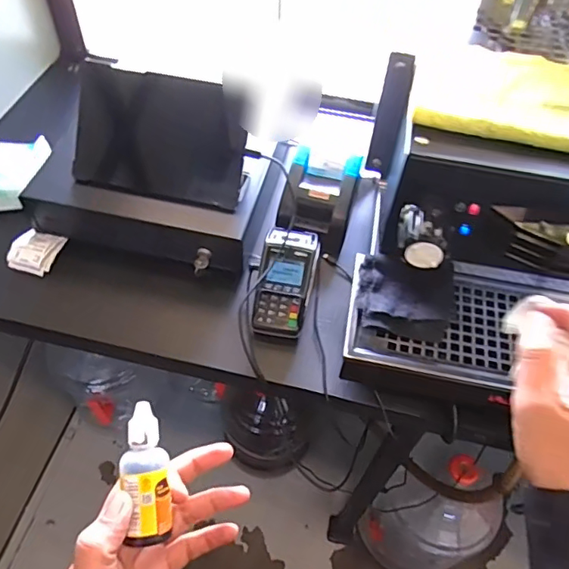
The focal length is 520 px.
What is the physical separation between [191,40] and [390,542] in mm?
1358

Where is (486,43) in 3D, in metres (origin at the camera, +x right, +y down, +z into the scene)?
(0.216, -0.258, 0.553)

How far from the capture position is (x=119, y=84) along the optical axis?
145.6 centimetres

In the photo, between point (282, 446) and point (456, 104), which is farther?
point (282, 446)

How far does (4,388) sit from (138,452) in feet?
2.72

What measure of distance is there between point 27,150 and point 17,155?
1.8 cm

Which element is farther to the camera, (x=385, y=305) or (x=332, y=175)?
(x=332, y=175)

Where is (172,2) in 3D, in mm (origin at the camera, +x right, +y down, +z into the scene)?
(-260, -656, 1204)

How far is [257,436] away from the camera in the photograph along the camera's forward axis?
132.6 centimetres

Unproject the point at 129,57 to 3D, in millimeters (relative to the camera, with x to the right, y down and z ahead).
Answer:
(-361, -531, 1207)

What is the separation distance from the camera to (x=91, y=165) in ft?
4.30

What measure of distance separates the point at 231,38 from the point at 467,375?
1.09 metres

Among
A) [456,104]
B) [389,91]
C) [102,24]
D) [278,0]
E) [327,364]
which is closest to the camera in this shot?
[456,104]

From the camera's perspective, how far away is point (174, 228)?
0.81 meters

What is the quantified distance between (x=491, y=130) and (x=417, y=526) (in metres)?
1.01

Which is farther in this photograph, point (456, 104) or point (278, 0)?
point (278, 0)

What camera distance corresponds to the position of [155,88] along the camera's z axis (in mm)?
1506

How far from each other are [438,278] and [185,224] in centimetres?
39.0

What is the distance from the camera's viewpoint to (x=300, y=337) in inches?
29.15

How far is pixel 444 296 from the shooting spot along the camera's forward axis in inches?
26.18

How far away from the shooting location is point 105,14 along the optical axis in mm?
1120

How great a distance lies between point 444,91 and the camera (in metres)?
0.46

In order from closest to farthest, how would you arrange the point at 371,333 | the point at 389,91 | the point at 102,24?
the point at 389,91 < the point at 371,333 < the point at 102,24
